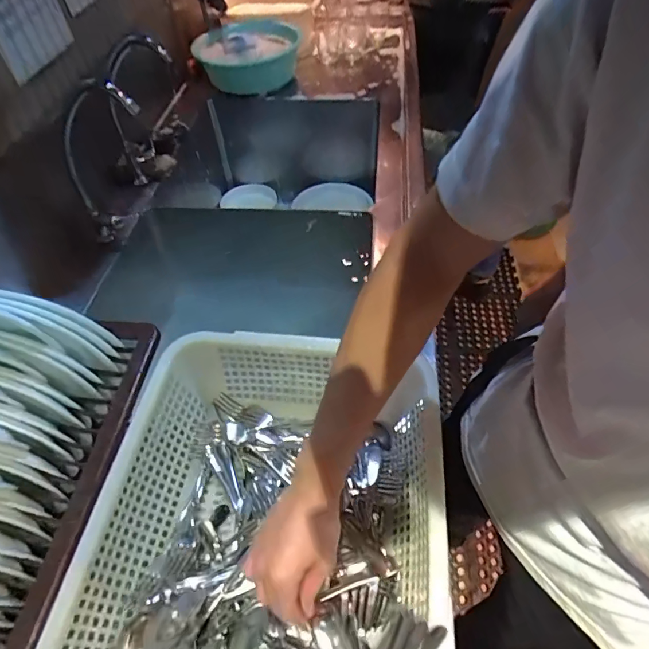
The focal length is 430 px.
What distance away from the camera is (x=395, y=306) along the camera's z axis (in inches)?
14.56

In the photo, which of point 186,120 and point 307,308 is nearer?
point 307,308

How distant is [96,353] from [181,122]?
2.894 feet

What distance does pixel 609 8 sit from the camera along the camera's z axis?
203 millimetres

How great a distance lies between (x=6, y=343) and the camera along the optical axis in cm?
47.0

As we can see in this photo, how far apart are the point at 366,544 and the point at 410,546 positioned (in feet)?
0.172

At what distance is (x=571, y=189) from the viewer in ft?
0.868

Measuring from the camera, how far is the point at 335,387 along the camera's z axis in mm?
410

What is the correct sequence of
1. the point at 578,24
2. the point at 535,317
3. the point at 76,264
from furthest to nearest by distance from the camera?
the point at 76,264
the point at 535,317
the point at 578,24

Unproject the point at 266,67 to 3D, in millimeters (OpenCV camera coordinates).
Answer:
(-162, -721, 1216)

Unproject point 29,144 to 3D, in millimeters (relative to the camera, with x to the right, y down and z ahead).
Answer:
(-542, -330, 795)

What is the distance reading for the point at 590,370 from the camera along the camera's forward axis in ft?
1.027

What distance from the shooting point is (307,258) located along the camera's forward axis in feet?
3.274

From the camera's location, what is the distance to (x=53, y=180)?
2.717ft

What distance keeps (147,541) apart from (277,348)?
269 millimetres

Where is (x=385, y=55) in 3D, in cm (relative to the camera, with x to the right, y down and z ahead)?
(20.9, -91.9, 148.0)

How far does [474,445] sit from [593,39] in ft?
1.364

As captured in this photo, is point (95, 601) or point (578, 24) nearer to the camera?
point (578, 24)

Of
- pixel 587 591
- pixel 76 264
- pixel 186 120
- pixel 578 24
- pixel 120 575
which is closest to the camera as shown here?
pixel 578 24

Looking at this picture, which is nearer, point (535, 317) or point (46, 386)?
point (46, 386)

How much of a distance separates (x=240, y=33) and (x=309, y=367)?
43.37 inches

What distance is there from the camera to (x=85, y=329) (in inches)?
21.03

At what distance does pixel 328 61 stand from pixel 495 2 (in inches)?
26.81
